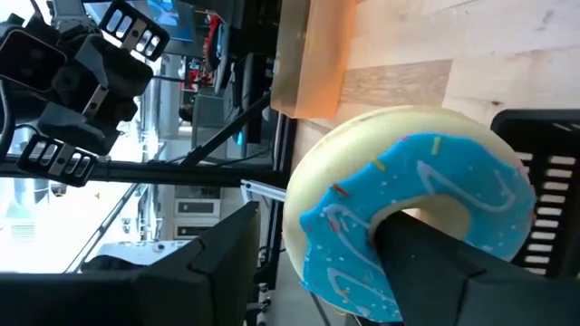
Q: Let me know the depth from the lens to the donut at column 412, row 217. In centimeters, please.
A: 8.9 centimeters.
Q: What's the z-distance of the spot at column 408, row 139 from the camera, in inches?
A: 3.1 inches.
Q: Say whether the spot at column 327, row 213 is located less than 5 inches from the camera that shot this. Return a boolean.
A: True
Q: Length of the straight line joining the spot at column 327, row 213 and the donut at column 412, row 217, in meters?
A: 0.026 meters.
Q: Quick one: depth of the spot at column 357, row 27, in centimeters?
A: 40.4 centimeters.
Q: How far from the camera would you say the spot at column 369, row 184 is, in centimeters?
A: 8.2 centimeters.
